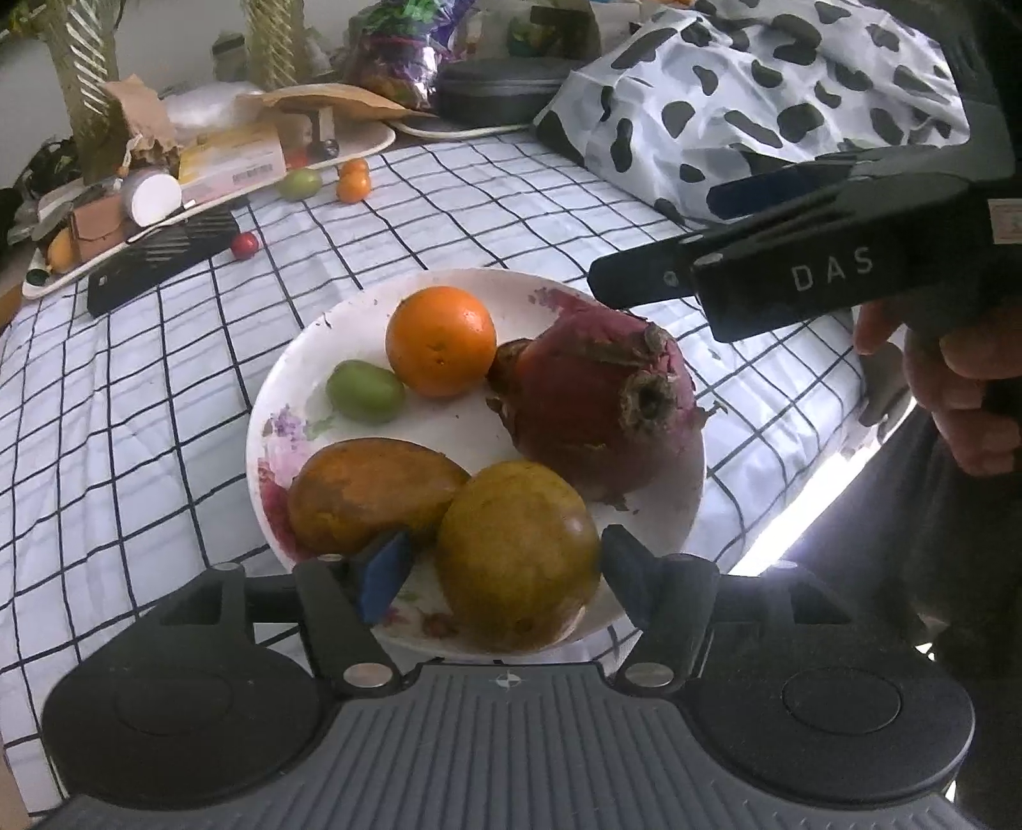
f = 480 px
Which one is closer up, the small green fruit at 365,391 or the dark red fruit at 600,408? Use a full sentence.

In the comparison between the small green fruit at 365,391 and the dark red fruit at 600,408, the closer to the camera is the dark red fruit.

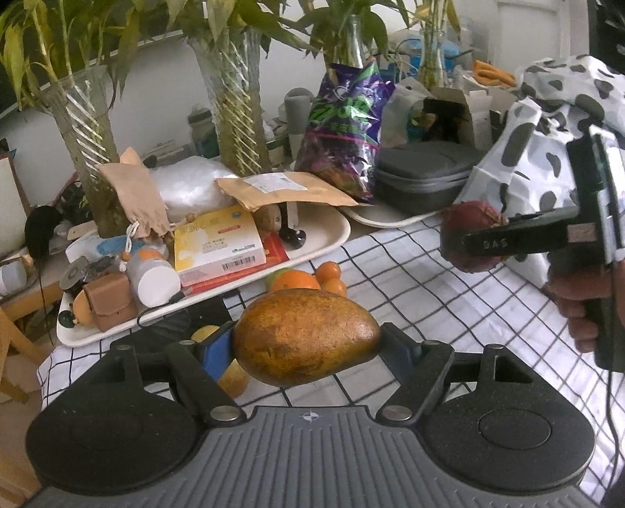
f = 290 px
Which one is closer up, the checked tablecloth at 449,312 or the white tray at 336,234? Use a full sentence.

In the comparison between the checked tablecloth at 449,312 and the white tray at 336,234, the closer to the camera is the checked tablecloth.

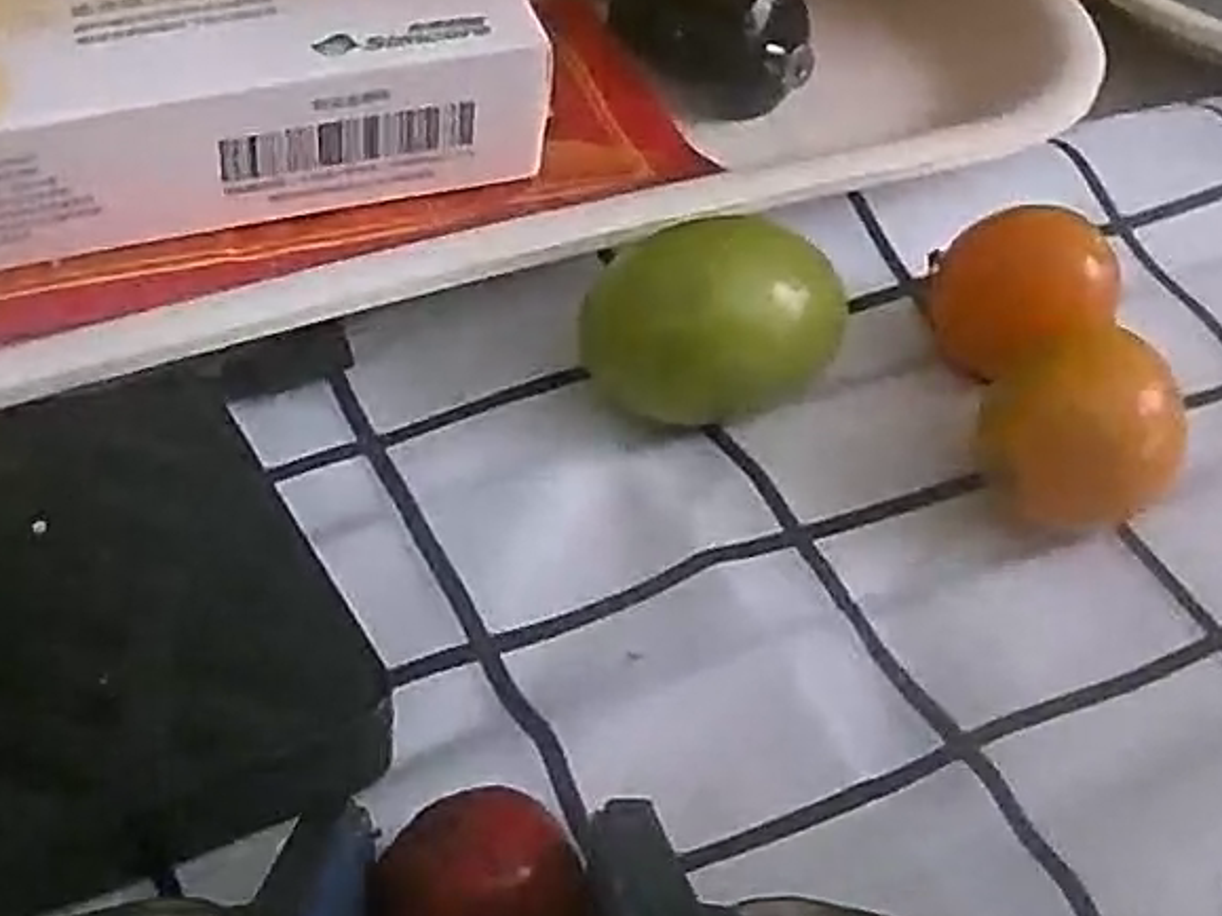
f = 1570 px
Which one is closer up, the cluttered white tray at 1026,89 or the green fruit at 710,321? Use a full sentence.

In the comparison between the cluttered white tray at 1026,89 and the green fruit at 710,321, the closer to the camera is the green fruit.

